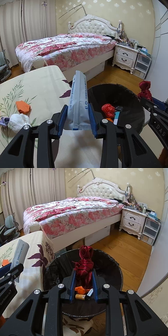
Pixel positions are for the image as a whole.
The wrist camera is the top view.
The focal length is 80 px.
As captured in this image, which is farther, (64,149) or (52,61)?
(52,61)

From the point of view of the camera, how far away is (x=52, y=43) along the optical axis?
2.827 feet

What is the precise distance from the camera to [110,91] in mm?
371

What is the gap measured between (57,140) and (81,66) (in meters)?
0.89

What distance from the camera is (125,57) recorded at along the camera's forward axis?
1.49 meters

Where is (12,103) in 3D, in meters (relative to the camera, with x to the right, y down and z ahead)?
(-0.217, 0.059, 0.163)

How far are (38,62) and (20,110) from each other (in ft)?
1.42

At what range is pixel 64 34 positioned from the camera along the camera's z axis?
1959 millimetres

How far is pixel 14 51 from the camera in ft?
5.48

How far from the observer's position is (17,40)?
62.10 inches

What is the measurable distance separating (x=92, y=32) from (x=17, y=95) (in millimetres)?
2419

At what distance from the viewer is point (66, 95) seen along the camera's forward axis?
0.696ft

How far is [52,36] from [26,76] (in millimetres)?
3102

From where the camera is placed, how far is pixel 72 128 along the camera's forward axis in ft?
0.30

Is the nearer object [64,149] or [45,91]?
[64,149]

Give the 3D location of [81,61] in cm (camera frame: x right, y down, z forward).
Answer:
(-3.1, -25.7, 90.3)

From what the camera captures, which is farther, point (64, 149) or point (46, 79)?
point (46, 79)
